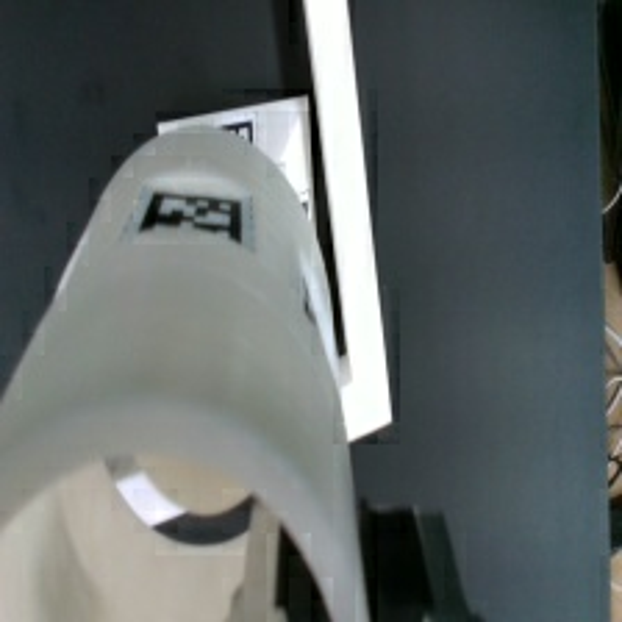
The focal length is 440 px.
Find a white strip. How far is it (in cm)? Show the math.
Location: (365, 404)
Opposite edges: (330, 220), (366, 217)
Size in the image = √((366 − 330)² + (220 − 217)²) = 36 px
Actual size ≈ 2.0 cm
Depth = focal length × actual size / size in the image = 440 × 2.0 / 36 = 24.4 cm
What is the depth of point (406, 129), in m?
0.266
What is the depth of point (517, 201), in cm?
27.7
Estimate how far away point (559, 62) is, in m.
0.266
